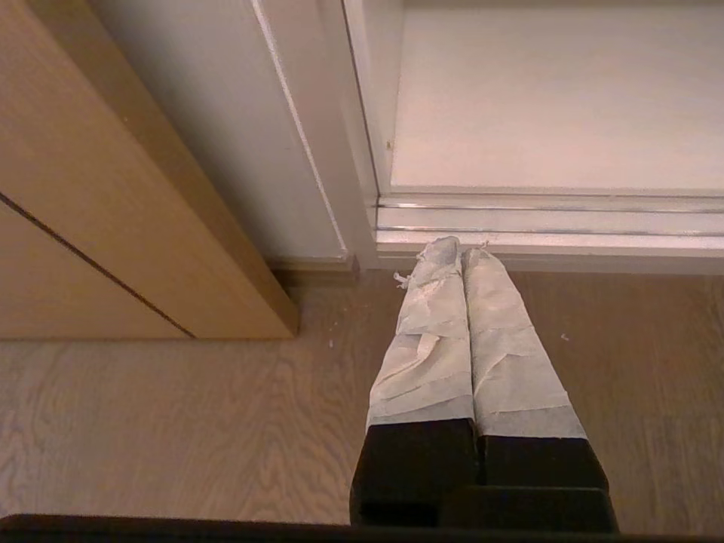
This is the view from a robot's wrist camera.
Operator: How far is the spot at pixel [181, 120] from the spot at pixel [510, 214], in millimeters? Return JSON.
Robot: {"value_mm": 479}
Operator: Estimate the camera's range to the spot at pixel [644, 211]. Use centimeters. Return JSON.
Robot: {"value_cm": 72.0}
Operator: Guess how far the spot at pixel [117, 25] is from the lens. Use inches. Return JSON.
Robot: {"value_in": 16.2}
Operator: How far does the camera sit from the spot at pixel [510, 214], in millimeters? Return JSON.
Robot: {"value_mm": 746}
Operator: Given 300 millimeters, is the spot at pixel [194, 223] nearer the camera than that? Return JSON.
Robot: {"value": false}
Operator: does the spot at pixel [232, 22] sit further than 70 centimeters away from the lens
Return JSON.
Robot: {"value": false}
